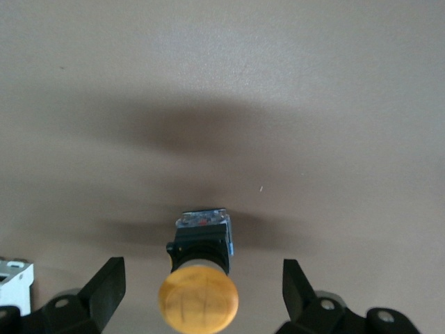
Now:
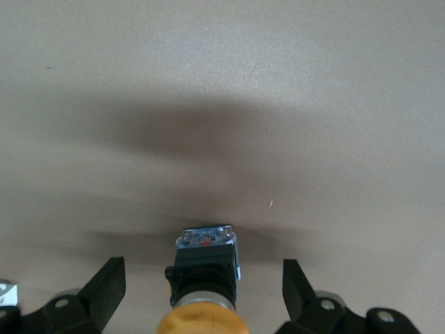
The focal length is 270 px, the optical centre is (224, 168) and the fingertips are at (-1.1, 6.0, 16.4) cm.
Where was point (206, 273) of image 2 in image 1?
[202, 246]
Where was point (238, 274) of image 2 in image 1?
[230, 250]
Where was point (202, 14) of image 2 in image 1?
[198, 19]
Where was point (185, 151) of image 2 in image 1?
[184, 143]
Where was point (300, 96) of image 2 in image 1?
[286, 92]
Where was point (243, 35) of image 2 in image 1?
[234, 37]
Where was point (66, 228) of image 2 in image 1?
[76, 215]
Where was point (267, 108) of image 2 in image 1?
[256, 102]
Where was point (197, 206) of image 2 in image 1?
[194, 192]
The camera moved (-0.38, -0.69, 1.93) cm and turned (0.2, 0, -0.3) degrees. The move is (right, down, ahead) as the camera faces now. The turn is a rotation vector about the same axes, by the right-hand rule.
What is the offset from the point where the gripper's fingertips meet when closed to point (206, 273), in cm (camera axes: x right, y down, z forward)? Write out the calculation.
Match in image 1: (202, 246)
Lens distortion: small
With the camera's turn undone = (202, 246) rotated by (-0.2, 0, 0.3) degrees = (202, 247)
Disparity in y = 247 - 273 = -26 px
Pixels from centre = 247 - 168 = 79 px
Depth = (focal length * move down - pixels from centre * move ahead) / disparity = (270 * (-0.69) - 79 * 1.93) / (-26) = (-186.3 - 152.47) / (-26) = -338.77 / (-26) = 13.0 cm
Right of the camera = (x - centre x) * depth / focal length = (206 - 224) * 13.0 / 270 = -0.9 cm
Down from the camera = (y - centre y) * depth / focal length = (273 - 168) * 13.0 / 270 = 5.1 cm
Offset = (right, down, depth) - fingertips = (-0.9, 5.1, 13.0) - (-1.1, 6.0, 16.4) = (0.2, -0.9, -3.4) cm
Would closing now pinch that exact spot? maybe
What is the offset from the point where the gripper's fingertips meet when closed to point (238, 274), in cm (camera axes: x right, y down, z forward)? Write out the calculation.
Match in image 1: (230, 250)
Lens distortion: small
With the camera's turn undone = (230, 250) rotated by (-0.2, 0, 0.3) degrees = (230, 251)
Disparity in y = 251 - 274 = -23 px
Pixels from centre = 251 - 168 = 83 px
Depth = (focal length * move down - pixels from centre * move ahead) / disparity = (270 * (-0.69) - 83 * 1.93) / (-23) = (-186.3 - 160.19) / (-23) = -346.49 / (-23) = 15.1 cm
Right of the camera = (x - centre x) * depth / focal length = (238 - 224) * 15.1 / 270 = 0.8 cm
Down from the camera = (y - centre y) * depth / focal length = (274 - 168) * 15.1 / 270 = 5.9 cm
Offset = (right, down, depth) - fingertips = (0.8, 5.9, 15.1) - (-1.1, 6.0, 16.4) = (1.9, -0.1, -1.3) cm
Would closing now pinch that exact spot? yes
